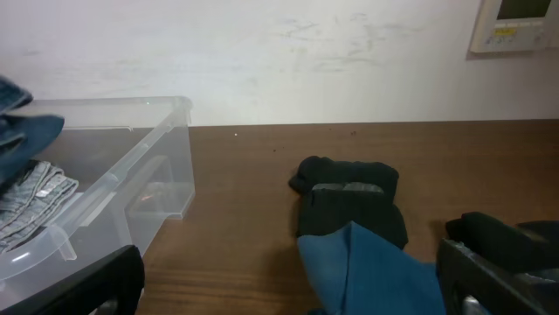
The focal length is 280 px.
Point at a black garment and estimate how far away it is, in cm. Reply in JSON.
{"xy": [320, 171], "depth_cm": 40.3}
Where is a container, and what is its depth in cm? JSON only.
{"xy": [138, 169], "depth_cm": 26.0}
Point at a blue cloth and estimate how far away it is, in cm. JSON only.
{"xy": [368, 279], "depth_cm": 20.0}
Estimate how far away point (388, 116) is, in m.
0.606
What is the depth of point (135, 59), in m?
0.570
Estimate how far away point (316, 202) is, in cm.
33.3
